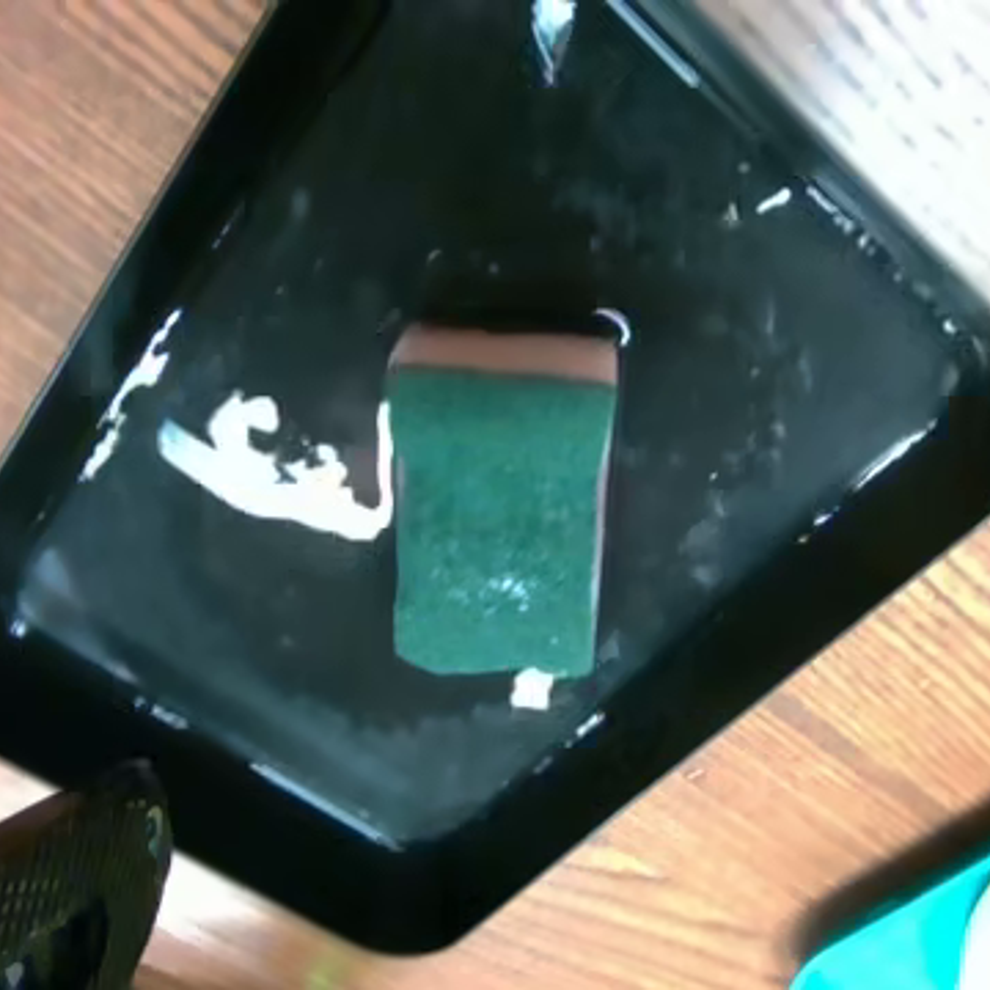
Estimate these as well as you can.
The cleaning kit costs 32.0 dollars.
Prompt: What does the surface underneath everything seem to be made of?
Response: Wood

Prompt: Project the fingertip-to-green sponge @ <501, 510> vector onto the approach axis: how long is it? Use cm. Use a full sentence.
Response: The green sponge @ <501, 510> lies ahead of the gripper tips, along the gripper axis, by 12.9 cm.

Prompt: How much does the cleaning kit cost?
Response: The cleaning kit costs 32.0 dollars.

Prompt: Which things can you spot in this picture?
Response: I can see a green and pinkish sponge, a black tray, a wooden tabletop, part of a dark gripper and part of a teal object.

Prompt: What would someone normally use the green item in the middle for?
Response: Scrubbing dishes and surfaces

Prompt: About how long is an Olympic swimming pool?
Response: An Olympic swimming pool is 50 metres long.

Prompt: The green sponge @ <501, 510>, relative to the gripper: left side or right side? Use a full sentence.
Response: To center on the green sponge @ <501, 510>, the arm must translate left.

